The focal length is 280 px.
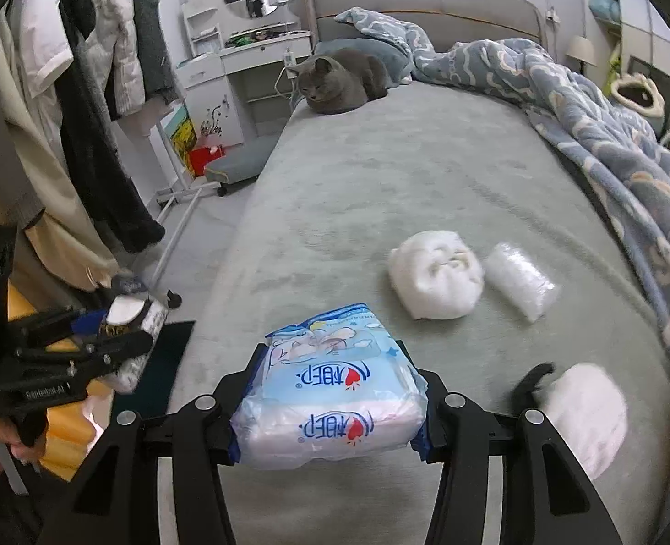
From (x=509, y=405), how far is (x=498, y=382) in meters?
0.02

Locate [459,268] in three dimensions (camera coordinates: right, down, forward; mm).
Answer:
(80, -3, 168)

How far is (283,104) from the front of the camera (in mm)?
1541

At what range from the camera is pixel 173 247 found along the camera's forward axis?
1010 mm

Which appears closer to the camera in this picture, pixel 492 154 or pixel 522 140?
pixel 492 154

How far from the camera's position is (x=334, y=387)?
78mm

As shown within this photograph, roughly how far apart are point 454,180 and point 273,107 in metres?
1.66

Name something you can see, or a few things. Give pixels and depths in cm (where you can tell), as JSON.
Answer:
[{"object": "grey cat", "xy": [340, 80], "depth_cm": 49.7}, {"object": "blue wipes pack", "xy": [330, 392], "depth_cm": 7.6}, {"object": "clear wrapper", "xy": [518, 277]}]

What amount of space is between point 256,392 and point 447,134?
18.88 inches

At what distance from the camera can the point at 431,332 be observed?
0.18 metres

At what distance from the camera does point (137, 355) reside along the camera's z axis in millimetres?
150

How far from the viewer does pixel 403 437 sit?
71mm

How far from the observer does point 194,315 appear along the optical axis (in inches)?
30.51

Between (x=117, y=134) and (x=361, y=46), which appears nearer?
(x=361, y=46)

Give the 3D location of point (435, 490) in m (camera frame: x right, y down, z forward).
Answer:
(0.054, 0.116, 0.109)

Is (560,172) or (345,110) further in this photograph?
(345,110)

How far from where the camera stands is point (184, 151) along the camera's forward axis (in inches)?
51.13

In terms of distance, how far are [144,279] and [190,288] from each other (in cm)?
24.2
